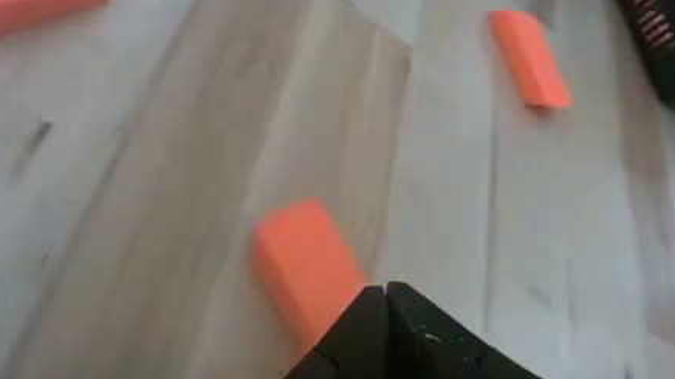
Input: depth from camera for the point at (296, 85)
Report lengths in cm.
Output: 16.1 cm
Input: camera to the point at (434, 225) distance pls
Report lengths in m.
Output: 0.167 m
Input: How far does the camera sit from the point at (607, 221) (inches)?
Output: 8.9 in
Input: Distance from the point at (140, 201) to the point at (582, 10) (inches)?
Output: 11.4 in
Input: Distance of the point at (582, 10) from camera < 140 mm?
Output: no
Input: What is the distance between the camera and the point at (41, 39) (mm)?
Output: 125 mm
